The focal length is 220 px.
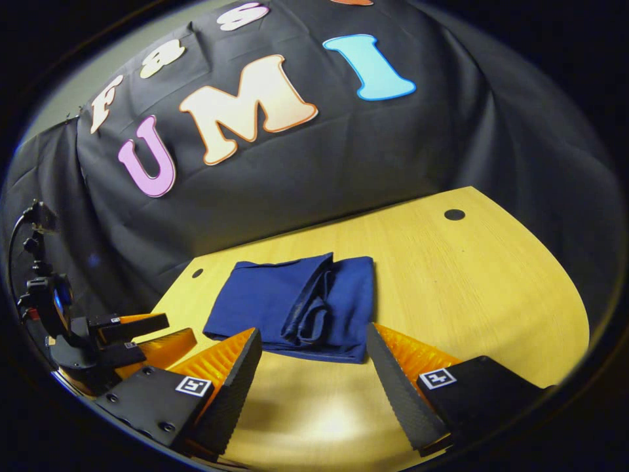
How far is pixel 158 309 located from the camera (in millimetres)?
524

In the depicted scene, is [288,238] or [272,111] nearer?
[272,111]

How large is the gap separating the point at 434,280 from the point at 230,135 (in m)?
0.602

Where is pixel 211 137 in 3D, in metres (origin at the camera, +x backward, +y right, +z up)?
(-0.465, -0.278, 0.308)

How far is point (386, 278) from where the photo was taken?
0.362 metres

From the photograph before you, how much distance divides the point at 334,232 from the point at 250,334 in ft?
1.535

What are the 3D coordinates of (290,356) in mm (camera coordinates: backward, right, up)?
(-272, -36, -209)

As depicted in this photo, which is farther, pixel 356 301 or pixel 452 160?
pixel 452 160

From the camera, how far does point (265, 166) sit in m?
0.523

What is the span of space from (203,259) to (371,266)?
2.075 ft

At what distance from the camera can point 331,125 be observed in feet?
1.497

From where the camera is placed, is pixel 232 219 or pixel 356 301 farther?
pixel 232 219

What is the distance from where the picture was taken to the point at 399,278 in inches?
13.83

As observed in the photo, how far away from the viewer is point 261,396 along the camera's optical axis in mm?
213

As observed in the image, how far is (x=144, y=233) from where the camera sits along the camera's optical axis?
626 mm

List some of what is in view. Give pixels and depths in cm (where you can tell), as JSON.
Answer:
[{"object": "folded jeans", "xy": [298, 305]}, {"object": "light wooden table", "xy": [481, 295], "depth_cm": 24.0}]

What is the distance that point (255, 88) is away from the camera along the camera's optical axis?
0.392 m

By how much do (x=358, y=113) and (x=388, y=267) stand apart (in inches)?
16.43
